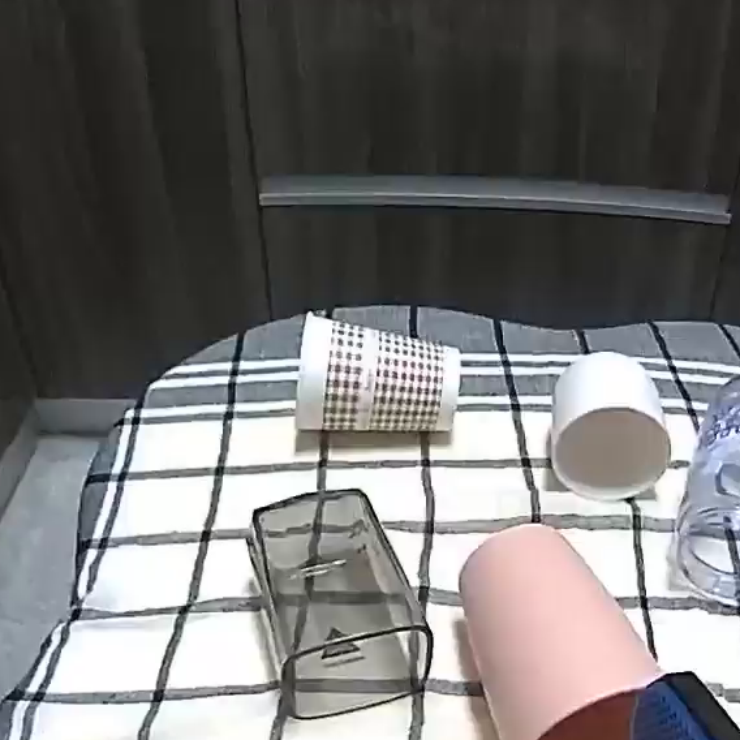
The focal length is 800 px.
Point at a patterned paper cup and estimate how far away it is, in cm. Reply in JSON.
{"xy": [358, 377], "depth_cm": 45.8}
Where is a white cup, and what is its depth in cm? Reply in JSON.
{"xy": [611, 447], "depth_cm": 41.8}
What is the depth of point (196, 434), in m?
0.510
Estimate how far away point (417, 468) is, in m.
0.473
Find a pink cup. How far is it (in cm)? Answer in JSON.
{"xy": [560, 659], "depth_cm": 29.3}
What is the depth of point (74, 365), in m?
1.157
